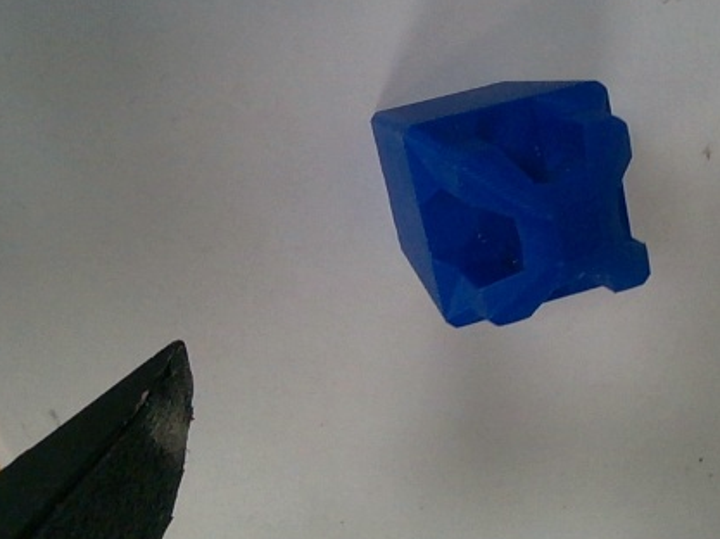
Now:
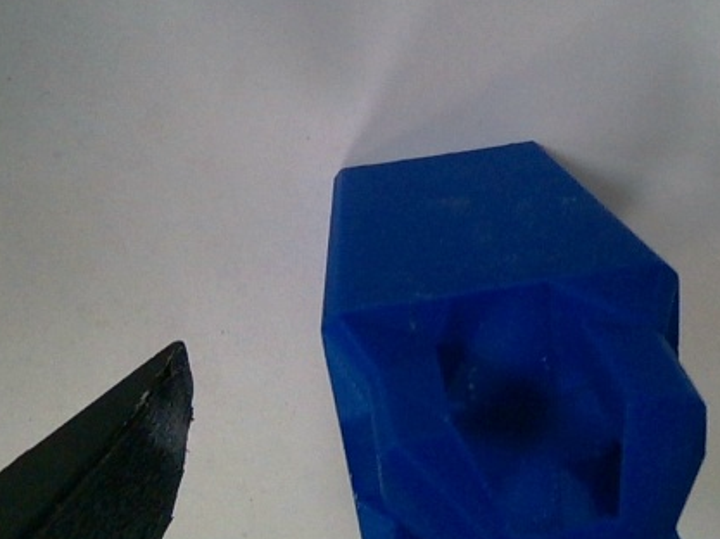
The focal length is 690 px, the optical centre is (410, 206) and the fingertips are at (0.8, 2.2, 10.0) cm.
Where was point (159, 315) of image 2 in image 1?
[249, 238]
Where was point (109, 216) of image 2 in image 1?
[210, 162]
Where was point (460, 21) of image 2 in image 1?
[447, 1]
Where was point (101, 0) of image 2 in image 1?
[201, 5]
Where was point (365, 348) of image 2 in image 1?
[431, 138]
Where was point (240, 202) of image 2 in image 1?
[304, 143]
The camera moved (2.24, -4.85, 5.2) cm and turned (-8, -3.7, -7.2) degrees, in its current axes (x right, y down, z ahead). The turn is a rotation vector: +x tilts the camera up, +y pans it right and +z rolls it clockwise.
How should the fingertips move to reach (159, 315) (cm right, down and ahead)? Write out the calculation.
Match in image 1: (249, 238)
Lens distortion: small
Without the rotation = (249, 238) rotated by (8, 3.7, 7.2) degrees = (298, 124)
Disparity in y = 124 − 315 = -191 px
Pixels from centre = 124 − 206 = -82 px
Depth = (focal length × move down − pixels from centre × move ahead) ÷ disparity = (690 × (-4.85) − (-82) × 5.2) ÷ (-191) = (-3346.5 − (-426.4)) ÷ (-191) = -2920.1 ÷ (-191) = 15.3 cm
Right of the camera = (x − centre x) × depth ÷ focal length = (159 − 410) × 15.3 ÷ 690 = -5.6 cm
Down from the camera = (y − centre y) × depth ÷ focal length = (315 − 206) × 15.3 ÷ 690 = 2.4 cm
From the fingertips = (right, down, depth) − fingertips = (-5.6, 2.4, 15.3) − (0.8, 2.2, 10.0) = (-6.4, 0.2, 5.3) cm
Between the fingers? no
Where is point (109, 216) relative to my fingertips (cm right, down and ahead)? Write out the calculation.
Match in image 1: (210, 162)
Lens distortion: small
Without the rotation = (210, 162) rotated by (8, 3.7, 7.2) degrees = (267, 43)
Disparity in y = 43 − 216 = -173 px
Pixels from centre = 43 − 206 = -163 px
Depth = (focal length × move down − pixels from centre × move ahead) ÷ disparity = (690 × (-4.85) − (-163) × 5.2) ÷ (-173) = (-3346.5 − (-847.6)) ÷ (-173) = -2498.9 ÷ (-173) = 14.4 cm
Right of the camera = (x − centre x) × depth ÷ focal length = (109 − 410) × 14.4 ÷ 690 = -6.3 cm
Down from the camera = (y − centre y) × depth ÷ focal length = (216 − 206) × 14.4 ÷ 690 = 0.2 cm
From the fingertips = (right, down, depth) − fingertips = (-6.3, 0.2, 14.4) − (0.8, 2.2, 10.0) = (-7.1, -2.0, 4.4) cm
Between the fingers? no
